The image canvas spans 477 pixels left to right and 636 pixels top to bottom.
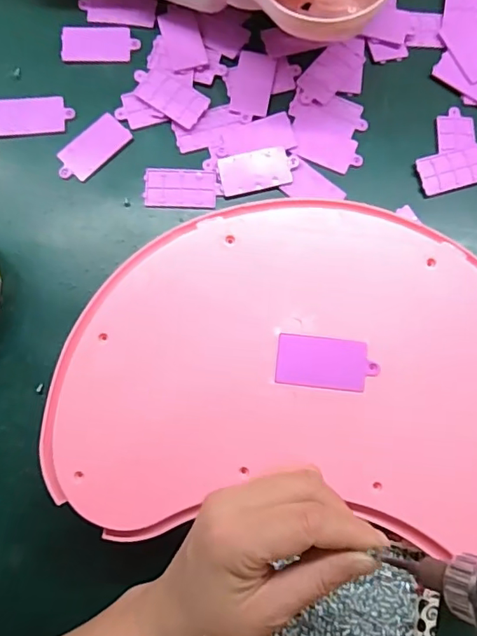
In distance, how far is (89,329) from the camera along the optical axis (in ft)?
1.115

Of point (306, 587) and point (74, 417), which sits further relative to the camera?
point (74, 417)

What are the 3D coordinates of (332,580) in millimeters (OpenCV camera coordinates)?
(46, 128, 245)

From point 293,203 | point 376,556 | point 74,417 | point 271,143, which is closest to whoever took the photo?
point 376,556

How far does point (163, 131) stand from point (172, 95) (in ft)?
0.103

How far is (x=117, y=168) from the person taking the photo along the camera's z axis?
1.438 ft

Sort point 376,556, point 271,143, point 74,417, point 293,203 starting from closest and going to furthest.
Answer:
point 376,556 → point 74,417 → point 293,203 → point 271,143

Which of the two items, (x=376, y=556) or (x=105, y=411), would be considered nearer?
(x=376, y=556)

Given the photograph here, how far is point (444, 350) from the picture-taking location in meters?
0.356

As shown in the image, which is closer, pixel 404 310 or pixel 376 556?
pixel 376 556

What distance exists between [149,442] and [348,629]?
0.605 feet

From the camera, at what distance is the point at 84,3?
46.6 centimetres

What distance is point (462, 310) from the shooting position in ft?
1.176

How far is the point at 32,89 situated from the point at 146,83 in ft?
0.330

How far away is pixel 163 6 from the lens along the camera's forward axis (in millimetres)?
466

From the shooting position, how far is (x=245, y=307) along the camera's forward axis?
1.134ft

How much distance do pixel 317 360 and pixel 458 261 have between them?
122mm

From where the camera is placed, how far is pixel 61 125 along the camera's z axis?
0.443 m

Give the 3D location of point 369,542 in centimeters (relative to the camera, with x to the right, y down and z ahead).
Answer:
(6.4, 10.9, 24.4)

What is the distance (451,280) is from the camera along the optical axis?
359 mm

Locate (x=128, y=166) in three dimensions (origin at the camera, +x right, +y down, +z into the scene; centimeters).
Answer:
(-9.5, -12.9, 43.9)

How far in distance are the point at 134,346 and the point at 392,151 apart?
0.944 feet

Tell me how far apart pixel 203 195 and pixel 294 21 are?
0.143 meters
